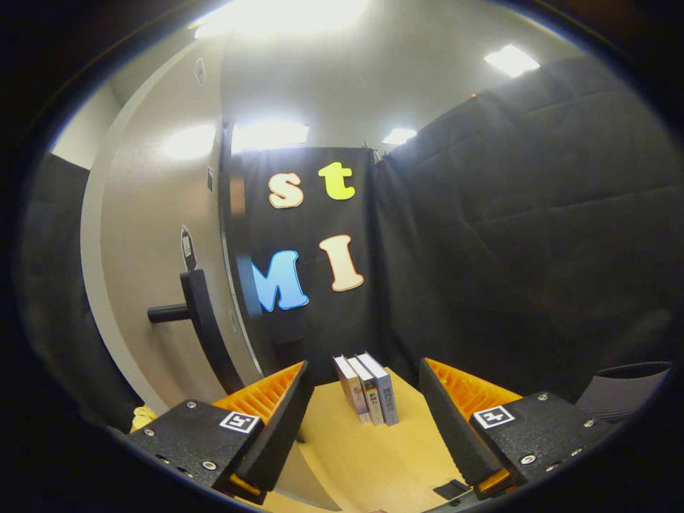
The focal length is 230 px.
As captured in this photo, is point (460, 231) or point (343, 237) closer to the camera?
point (460, 231)

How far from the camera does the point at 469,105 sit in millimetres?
611

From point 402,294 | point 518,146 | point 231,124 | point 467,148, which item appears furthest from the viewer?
point 402,294

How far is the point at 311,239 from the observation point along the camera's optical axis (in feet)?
3.91

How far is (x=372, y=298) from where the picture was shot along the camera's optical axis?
3.843 feet

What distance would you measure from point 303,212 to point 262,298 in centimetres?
55.1

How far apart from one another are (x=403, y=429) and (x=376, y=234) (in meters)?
1.06

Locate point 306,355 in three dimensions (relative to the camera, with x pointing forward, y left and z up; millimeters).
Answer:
(1068, 192, -563)

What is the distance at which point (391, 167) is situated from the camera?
47.59 inches

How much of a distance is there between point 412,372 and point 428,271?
2.095ft

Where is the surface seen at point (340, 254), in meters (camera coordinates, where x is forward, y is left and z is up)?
(1.197, 0.006, 0.015)

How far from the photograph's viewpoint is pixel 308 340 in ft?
3.55

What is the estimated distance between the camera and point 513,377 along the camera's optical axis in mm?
536

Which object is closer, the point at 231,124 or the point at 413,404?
the point at 231,124

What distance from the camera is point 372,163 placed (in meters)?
1.36

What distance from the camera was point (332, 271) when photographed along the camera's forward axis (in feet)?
3.84

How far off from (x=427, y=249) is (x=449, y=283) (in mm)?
208

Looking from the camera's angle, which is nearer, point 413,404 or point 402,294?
point 413,404

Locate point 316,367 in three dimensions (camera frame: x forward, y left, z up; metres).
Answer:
(1.065, 0.143, -0.644)

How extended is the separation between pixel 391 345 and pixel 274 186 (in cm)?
118.6

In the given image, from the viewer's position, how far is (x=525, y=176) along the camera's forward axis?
0.49 meters

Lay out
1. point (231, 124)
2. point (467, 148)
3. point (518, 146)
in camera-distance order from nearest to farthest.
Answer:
point (231, 124), point (518, 146), point (467, 148)

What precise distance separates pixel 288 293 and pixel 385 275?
50.1 cm
